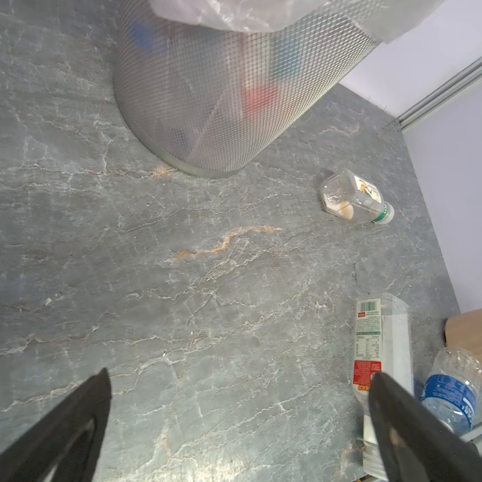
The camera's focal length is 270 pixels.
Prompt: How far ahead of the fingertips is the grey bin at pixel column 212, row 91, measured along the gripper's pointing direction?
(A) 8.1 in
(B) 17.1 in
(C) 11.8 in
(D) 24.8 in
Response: (A) 8.1 in

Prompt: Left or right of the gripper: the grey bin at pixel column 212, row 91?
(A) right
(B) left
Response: (B) left

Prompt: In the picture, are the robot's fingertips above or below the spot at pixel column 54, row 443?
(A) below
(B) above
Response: (B) above

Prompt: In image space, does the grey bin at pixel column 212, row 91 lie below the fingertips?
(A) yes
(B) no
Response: (B) no

